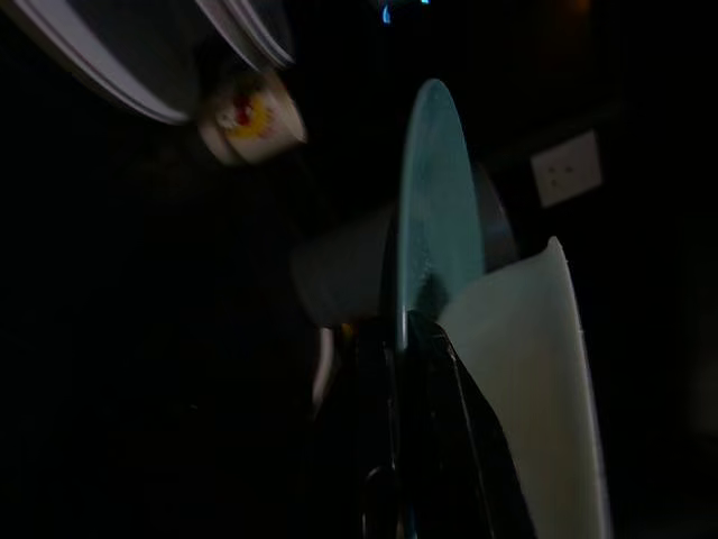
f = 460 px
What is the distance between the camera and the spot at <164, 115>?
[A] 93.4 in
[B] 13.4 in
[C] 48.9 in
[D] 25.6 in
[B] 13.4 in
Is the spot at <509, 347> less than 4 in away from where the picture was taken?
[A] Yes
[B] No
[B] No
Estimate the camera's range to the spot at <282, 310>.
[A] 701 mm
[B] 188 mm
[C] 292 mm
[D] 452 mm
[D] 452 mm
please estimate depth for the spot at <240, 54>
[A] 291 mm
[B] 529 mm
[A] 291 mm
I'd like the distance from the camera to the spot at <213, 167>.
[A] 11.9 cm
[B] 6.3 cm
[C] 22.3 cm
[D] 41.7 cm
[D] 41.7 cm
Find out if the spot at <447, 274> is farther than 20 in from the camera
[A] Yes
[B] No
[B] No
